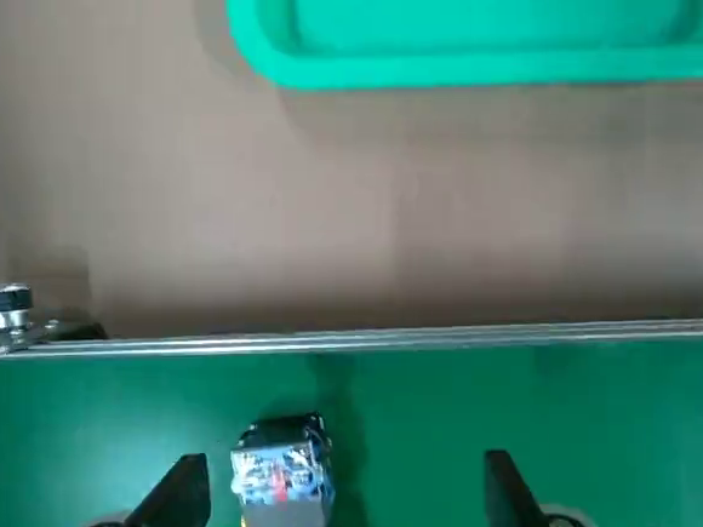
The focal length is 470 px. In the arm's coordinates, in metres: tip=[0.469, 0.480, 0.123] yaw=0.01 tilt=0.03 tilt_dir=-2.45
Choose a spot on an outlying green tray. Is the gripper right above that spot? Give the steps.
Outlying green tray: pixel (310, 43)
Spot straight below the gripper: (359, 398)
Gap right in the image ≈ -0.029 m
Gap up in the image ≈ 0.173 m
Image right, in the arm's axes = (cos(yaw), sin(yaw)) = (cos(0.01), sin(0.01)) = (1.000, 0.010)
Image up, in the arm's axes = (-sin(yaw), cos(yaw)) = (-0.010, 1.000)
Move = gap right × image right + gap up × image up = -0.029 × (1.000, 0.010) + 0.173 × (-0.010, 1.000) = (-0.031, 0.173) m
New position = tip + move = (0.469, 0.480) + (-0.031, 0.173) = (0.438, 0.653) m
Length of the move = √((-0.031)² + 0.173²) = 0.176 m
Lined up (within 0.02 m)? 0.176 ≥ 0.02, so no
